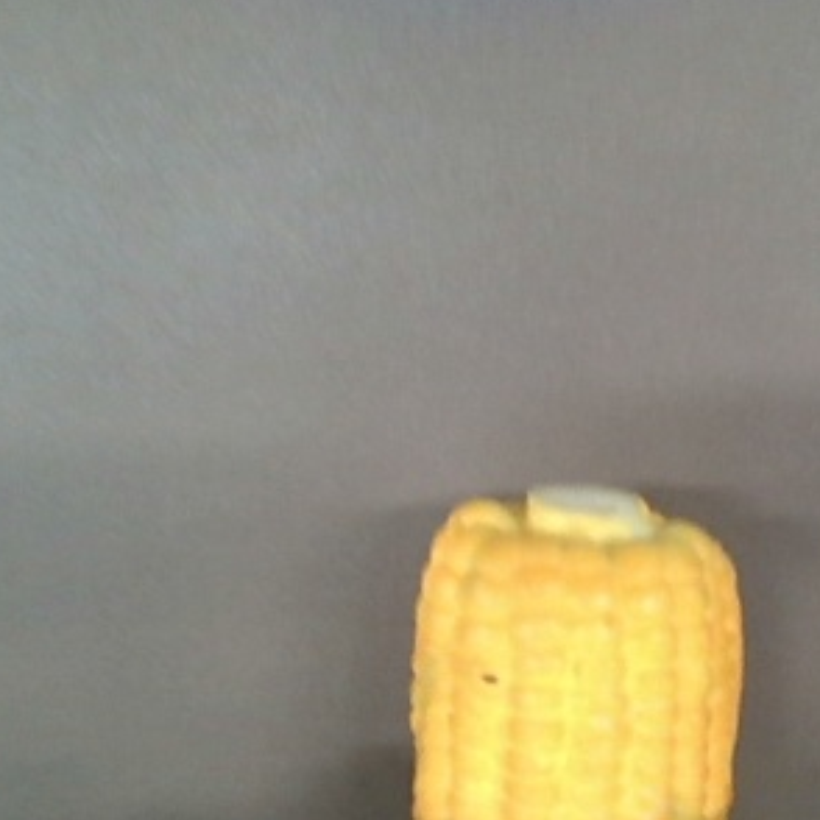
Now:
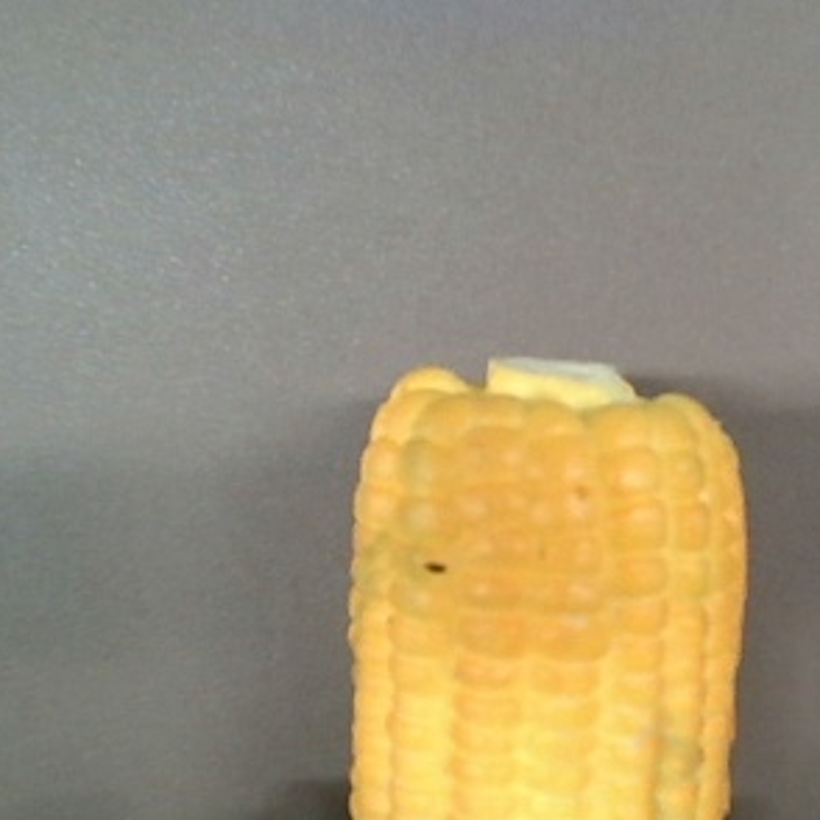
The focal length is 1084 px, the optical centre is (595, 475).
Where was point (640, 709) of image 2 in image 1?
[654, 791]
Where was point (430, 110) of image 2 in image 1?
[477, 265]
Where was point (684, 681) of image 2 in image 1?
[691, 766]
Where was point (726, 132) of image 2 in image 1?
[728, 286]
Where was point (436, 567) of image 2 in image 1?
[490, 678]
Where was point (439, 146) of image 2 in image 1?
[484, 296]
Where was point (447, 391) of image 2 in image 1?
[498, 528]
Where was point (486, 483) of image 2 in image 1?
[531, 611]
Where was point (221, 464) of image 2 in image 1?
[296, 560]
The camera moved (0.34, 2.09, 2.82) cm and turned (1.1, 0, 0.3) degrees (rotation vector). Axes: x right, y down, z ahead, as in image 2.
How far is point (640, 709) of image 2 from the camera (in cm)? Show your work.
Match in image 1: (654, 791)
Lens distortion: small
Without the rotation = (654, 791) rotated by (-1.1, 0, -0.3) degrees = (656, 813)
Shift in y = 813 - 709 = 104 px
Pixels from centre = 813 - 475 = 338 px
Depth = (focal length * move down - pixels from centre * move ahead) / shift = (1084 * 2.09 - 338 * 2.82) / 104 = (2265.56 - 953.16) / 104 = 1312.4 / 104 = 12.6 cm
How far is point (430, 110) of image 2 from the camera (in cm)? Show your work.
Match in image 1: (477, 265)
Lens distortion: small
Without the rotation = (477, 265) rotated by (-1.1, 0, -0.3) degrees = (476, 287)
Shift in y = 287 - 110 = 177 px
Pixels from centre = 287 - 475 = -188 px
Depth = (focal length * move down - pixels from centre * move ahead) / shift = (1084 * 2.09 - (-188) * 2.82) / 177 = (2265.56 - (-530.16)) / 177 = 2795.72 / 177 = 15.8 cm
